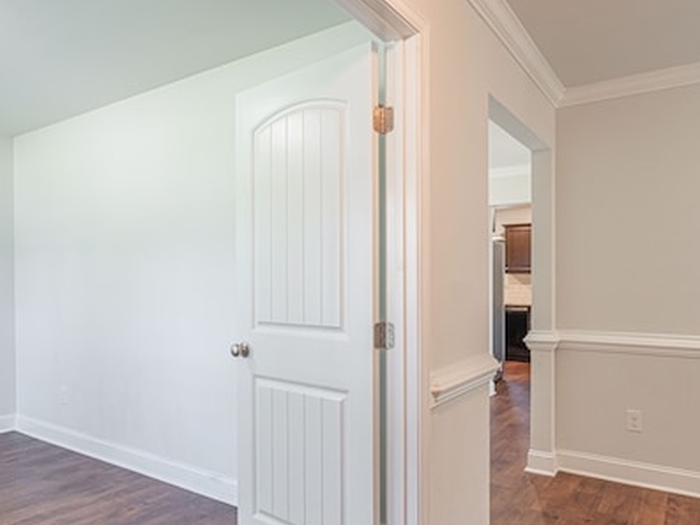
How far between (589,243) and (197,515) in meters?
2.73

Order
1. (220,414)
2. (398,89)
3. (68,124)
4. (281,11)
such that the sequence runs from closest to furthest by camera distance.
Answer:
(398,89) < (281,11) < (220,414) < (68,124)

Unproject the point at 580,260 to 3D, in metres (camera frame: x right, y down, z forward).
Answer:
(1.43, 0.00, 3.13)

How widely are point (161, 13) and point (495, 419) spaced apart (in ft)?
12.6

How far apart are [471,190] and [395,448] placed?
1.05 metres

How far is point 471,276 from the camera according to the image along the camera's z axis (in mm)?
2041

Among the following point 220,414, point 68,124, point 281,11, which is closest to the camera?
point 281,11

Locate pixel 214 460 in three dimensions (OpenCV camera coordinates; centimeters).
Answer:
(-76, 112, 278)

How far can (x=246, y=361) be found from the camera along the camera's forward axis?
2.07m

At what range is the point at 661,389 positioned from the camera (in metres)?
2.84

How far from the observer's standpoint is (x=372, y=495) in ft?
5.39

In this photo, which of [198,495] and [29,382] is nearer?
[198,495]

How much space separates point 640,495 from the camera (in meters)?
2.71

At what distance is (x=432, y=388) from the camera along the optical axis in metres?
1.68

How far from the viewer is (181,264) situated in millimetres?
2989

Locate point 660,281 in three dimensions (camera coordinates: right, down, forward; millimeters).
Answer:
(1775, 119, 2887)

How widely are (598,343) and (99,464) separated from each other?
329cm

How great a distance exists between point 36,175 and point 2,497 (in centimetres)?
235

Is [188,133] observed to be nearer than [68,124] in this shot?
Yes

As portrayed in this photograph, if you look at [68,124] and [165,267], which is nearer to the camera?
[165,267]

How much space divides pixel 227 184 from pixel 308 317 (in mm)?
1228

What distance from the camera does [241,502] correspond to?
2.09 m

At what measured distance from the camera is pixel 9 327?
13.4ft
